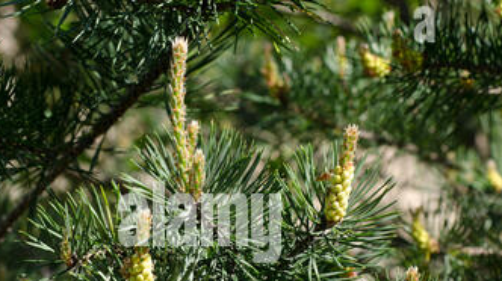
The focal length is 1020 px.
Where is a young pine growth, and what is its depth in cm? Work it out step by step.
Location: (180, 129)
Edge pixels: (176, 40), (195, 198)
Apparent size = sqrt((195 - 176)^2 + (198 - 40)^2) = 159 px
Real size: about 8.7 cm
Depth = focal length * real size / apparent size = 1020 * 8.7 / 159 = 55.8 cm
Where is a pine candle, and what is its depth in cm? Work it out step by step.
Location: (342, 179)
Edge pixels: (331, 222), (354, 126)
Apparent size = sqrt((354 - 331)^2 + (222 - 126)^2) = 99 px
Real size: about 5.4 cm
Depth = focal length * real size / apparent size = 1020 * 5.4 / 99 = 55.6 cm
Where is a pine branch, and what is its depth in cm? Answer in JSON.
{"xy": [68, 160], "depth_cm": 67.9}
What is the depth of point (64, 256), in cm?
56.4
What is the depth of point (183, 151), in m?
0.553
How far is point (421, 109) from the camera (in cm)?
79.5
